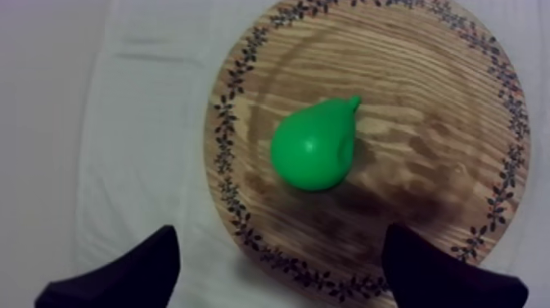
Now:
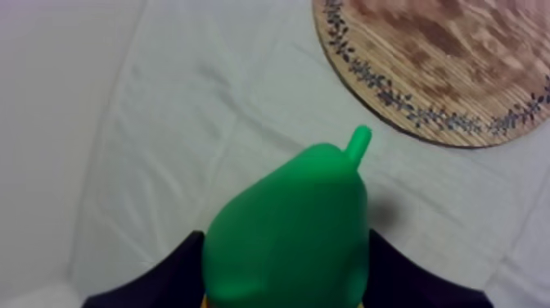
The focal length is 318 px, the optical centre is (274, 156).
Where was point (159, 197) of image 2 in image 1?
out of view
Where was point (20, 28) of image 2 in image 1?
out of view
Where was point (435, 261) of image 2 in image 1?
out of view
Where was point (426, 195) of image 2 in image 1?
out of view
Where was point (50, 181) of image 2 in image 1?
out of view
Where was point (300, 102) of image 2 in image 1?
[227, 290]
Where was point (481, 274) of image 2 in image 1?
out of view
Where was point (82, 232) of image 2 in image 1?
out of view
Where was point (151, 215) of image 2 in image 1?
out of view
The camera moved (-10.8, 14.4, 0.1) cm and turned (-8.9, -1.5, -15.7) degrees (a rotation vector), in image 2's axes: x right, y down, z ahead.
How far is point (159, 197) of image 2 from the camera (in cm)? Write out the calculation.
Match in image 1: out of view, so can't triangulate
Depth ≈ 45.2 cm
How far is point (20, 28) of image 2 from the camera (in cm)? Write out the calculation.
Match in image 1: out of view, so can't triangulate
Depth ≈ 26.9 cm
